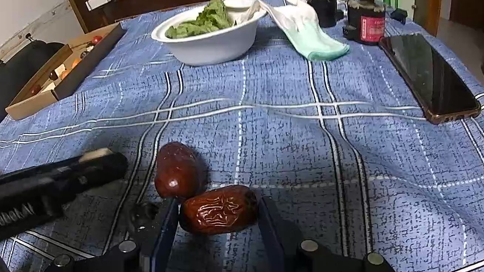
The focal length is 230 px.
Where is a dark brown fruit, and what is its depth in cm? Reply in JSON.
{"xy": [230, 208], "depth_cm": 10.7}
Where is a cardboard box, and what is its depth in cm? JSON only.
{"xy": [24, 105], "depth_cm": 31.2}
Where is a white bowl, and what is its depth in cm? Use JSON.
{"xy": [226, 44], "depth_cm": 23.0}
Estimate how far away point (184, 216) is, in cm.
11.2
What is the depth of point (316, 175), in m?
0.135
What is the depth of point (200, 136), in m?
0.184
